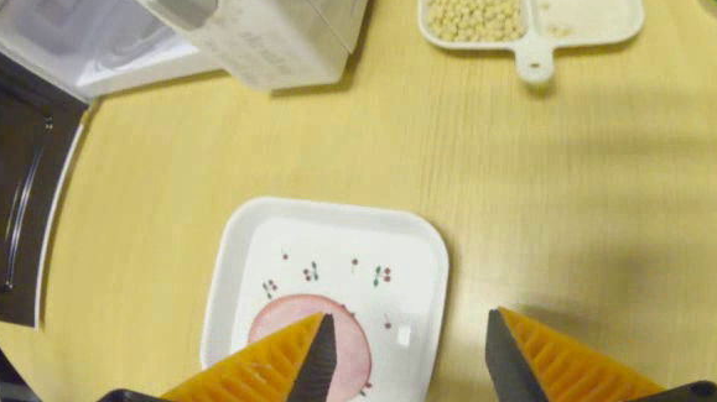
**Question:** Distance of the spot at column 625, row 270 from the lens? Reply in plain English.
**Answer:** The z-distance from the camera to the spot at column 625, row 270 is 6.5 in.

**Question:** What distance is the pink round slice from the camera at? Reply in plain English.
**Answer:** The pink round slice appears at a camera distance of 9.1 in.

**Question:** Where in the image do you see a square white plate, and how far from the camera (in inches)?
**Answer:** column 390, row 266, 8.6 in

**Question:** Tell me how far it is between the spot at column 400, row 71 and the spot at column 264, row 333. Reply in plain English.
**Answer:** Between the spot at column 400, row 71 and the spot at column 264, row 333, the distance is 8.5 in.

